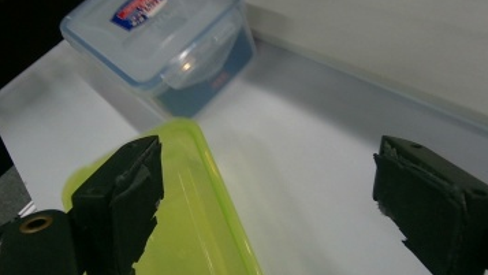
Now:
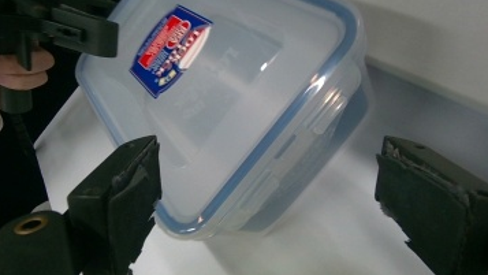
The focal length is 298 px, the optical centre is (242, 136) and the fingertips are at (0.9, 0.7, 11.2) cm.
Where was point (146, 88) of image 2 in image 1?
[123, 27]
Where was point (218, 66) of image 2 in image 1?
[170, 15]
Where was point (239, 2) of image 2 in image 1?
out of view
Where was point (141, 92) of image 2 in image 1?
[118, 30]
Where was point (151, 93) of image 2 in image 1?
[126, 29]
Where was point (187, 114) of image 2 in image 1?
[150, 36]
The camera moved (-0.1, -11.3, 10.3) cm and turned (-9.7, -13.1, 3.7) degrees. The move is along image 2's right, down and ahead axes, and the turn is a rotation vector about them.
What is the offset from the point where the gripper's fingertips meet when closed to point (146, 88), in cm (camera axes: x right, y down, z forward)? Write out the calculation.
Same point in image 1: (123, 27)
Lens distortion: small
With the camera's turn undone = (123, 27) rotated by (9.7, 13.1, -3.7) degrees = (182, -19)
Disparity in y = -19 - 88 = -107 px
Pixels from centre = -19 - 136 = -155 px
Depth = (focal length * move down - pixels from centre * move ahead) / disparity = (298 * (-11.3) - (-155) * 10.3) / (-107) = (-3367.4 - (-1596.5)) / (-107) = -1770.9 / (-107) = 16.6 cm
Right of the camera = (x - centre x) * depth / focal length = (146 - 242) * 16.6 / 298 = -5.3 cm
Down from the camera = (y - centre y) * depth / focal length = (88 - 136) * 16.6 / 298 = -2.7 cm
Offset = (right, down, depth) - fingertips = (-5.3, -2.7, 16.6) - (0.9, 0.7, 11.2) = (-6.2, -3.4, 5.4) cm
Between the fingers? no
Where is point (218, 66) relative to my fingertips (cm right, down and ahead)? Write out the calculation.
Same point in image 1: (170, 15)
Lens distortion: small
With the camera's turn undone = (170, 15) rotated by (9.7, 13.1, -3.7) degrees = (227, -40)
Disparity in y = -40 - 66 = -106 px
Pixels from centre = -40 - 136 = -176 px
Depth = (focal length * move down - pixels from centre * move ahead) / disparity = (298 * (-11.3) - (-176) * 10.3) / (-106) = (-3367.4 - (-1812.8)) / (-106) = -1554.6 / (-106) = 14.7 cm
Right of the camera = (x - centre x) * depth / focal length = (218 - 242) * 14.7 / 298 = -1.2 cm
Down from the camera = (y - centre y) * depth / focal length = (66 - 136) * 14.7 / 298 = -3.5 cm
Offset = (right, down, depth) - fingertips = (-1.2, -3.5, 14.7) - (0.9, 0.7, 11.2) = (-2.1, -4.2, 3.5) cm
Between the fingers? no
